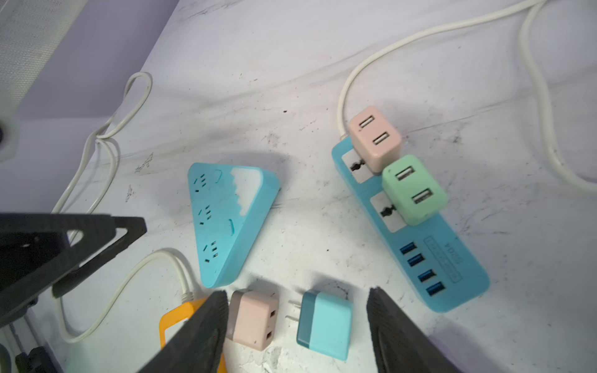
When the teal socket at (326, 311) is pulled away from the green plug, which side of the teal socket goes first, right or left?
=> Left
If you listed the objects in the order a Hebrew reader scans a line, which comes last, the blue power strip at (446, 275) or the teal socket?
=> The teal socket
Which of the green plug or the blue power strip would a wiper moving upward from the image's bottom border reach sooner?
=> The blue power strip
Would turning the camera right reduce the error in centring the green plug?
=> Yes
